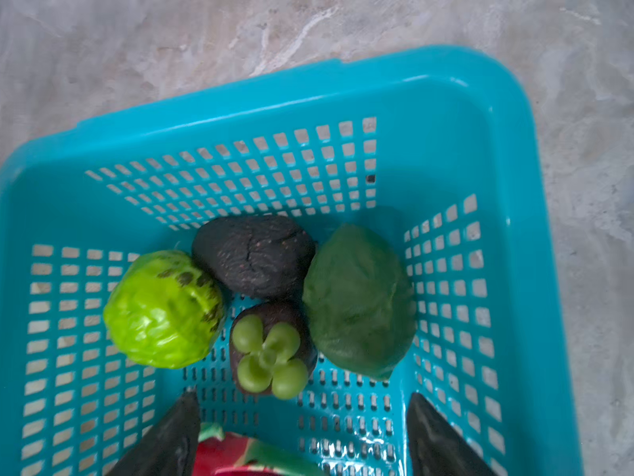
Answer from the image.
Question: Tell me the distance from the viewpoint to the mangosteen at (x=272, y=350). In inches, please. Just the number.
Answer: 5.9

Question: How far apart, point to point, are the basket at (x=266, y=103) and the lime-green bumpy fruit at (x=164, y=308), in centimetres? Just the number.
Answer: 12.4

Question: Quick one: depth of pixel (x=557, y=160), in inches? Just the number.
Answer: 7.1

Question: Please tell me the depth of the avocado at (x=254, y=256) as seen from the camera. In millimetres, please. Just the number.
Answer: 172

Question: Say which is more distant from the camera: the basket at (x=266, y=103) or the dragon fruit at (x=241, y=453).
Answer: dragon fruit

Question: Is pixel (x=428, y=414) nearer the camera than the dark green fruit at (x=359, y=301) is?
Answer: yes

